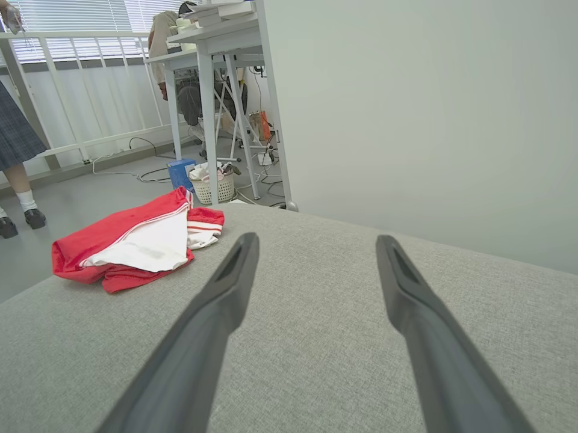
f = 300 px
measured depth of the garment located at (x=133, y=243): 406 mm.
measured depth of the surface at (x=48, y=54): 2305 mm.
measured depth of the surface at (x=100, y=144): 2762 mm.
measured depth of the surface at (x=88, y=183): 2434 mm.
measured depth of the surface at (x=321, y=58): 625 mm.
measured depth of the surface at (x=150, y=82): 2922 mm.
